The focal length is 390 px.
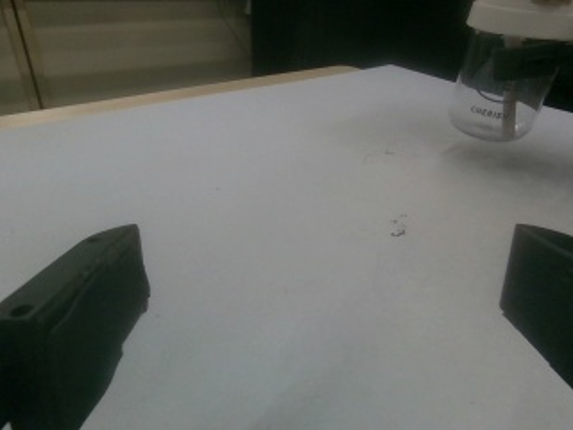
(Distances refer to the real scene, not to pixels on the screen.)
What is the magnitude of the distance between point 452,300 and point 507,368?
43 millimetres

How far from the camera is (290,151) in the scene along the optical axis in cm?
35.0

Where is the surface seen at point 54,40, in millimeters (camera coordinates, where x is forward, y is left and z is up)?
(1264, 764, 575)

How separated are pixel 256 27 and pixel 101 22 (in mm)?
601

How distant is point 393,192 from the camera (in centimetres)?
30.2

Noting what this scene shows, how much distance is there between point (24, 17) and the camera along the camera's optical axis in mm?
1173

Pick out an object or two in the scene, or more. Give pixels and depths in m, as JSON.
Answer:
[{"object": "small dark fleck", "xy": [400, 226], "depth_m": 0.264}, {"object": "jar", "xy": [502, 99], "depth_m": 0.308}]

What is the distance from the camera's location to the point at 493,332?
0.193 meters

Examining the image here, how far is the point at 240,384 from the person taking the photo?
15.9 cm

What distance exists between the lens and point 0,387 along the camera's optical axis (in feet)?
0.186

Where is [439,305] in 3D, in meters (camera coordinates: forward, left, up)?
(0.206, -0.081, -0.048)

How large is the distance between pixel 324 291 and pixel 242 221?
7.8 centimetres

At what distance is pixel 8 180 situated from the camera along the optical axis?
27.8cm

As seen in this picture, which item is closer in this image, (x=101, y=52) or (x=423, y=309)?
(x=423, y=309)

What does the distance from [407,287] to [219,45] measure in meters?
1.707

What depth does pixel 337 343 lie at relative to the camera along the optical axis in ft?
0.593

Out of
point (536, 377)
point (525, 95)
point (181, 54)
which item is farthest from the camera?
point (181, 54)

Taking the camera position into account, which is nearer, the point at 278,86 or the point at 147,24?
the point at 278,86
